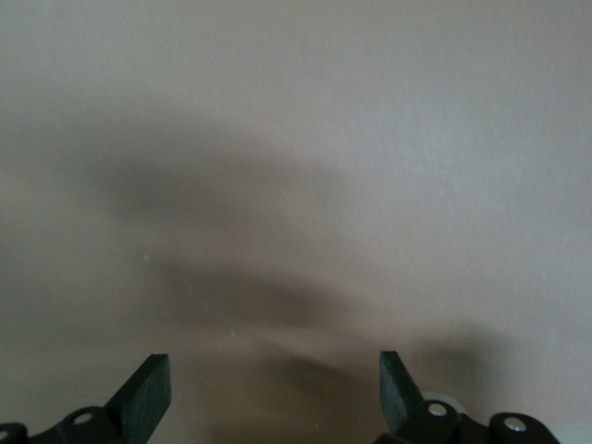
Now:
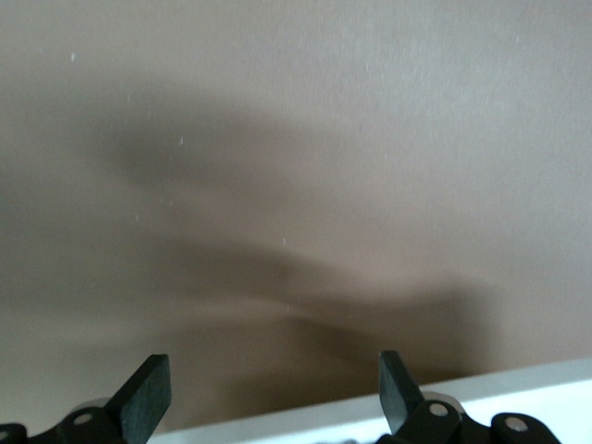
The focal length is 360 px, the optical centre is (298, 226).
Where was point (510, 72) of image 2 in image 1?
[535, 303]
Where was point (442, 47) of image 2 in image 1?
[477, 279]
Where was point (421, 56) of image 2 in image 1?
[458, 284]
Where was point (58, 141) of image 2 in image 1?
[118, 323]
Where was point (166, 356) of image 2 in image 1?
on the gripper
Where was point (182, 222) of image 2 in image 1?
[222, 402]
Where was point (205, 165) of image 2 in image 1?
[252, 355]
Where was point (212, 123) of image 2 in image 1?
[264, 321]
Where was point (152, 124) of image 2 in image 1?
[208, 317]
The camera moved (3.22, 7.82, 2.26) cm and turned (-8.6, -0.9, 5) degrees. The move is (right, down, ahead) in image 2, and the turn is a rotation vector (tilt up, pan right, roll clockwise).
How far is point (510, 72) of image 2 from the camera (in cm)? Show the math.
Match in image 1: (535, 303)
Lens distortion: small
With the camera's turn undone = (535, 303) rotated by (8.6, 0.9, -5) degrees = (543, 228)
Parallax in y = 228 - 72 = 156 px
Pixels from centre = 228 - 226 = 2 px
Depth = (focal length * move down - pixels from centre * move ahead) / parallax = (360 * 7.82 - 2 * 2.26) / 156 = (2815.2 - 4.52) / 156 = 2810.68 / 156 = 18.0 cm
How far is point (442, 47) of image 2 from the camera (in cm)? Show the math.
Match in image 1: (477, 279)
Lens distortion: small
With the camera's turn undone = (477, 279) rotated by (8.6, 0.9, -5) degrees = (484, 209)
Parallax in y = 209 - 47 = 162 px
Pixels from centre = 209 - 226 = -17 px
Depth = (focal length * move down - pixels from centre * move ahead) / parallax = (360 * 7.82 - (-17) * 2.26) / 162 = (2815.2 - (-38.42)) / 162 = 2853.62 / 162 = 17.6 cm
